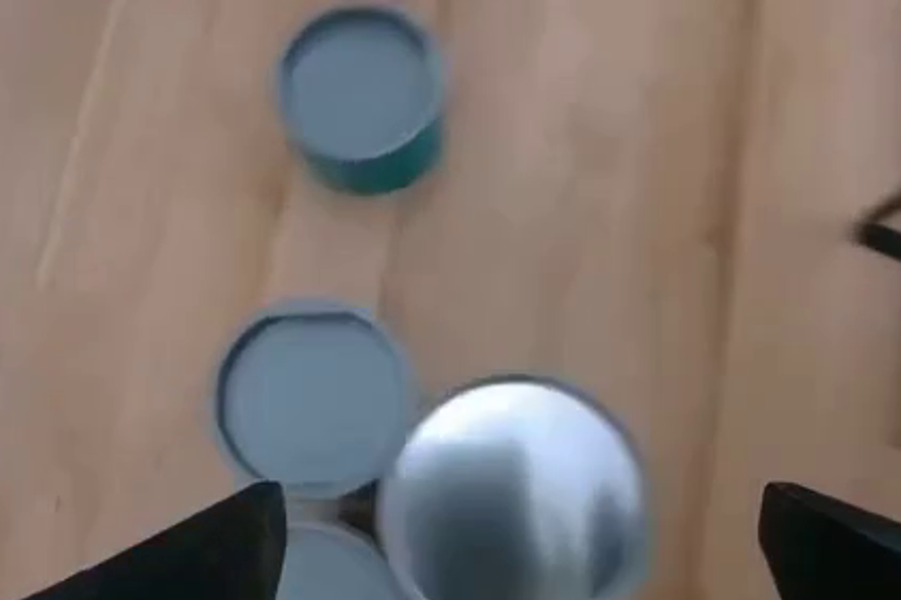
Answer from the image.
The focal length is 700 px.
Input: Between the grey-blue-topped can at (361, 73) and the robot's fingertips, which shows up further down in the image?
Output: the robot's fingertips
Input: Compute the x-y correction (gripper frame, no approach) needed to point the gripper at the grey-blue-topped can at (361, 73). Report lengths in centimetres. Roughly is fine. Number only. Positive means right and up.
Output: -5, 8
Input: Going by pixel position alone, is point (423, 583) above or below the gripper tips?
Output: below
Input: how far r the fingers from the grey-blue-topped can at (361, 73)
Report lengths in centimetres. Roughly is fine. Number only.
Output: 21
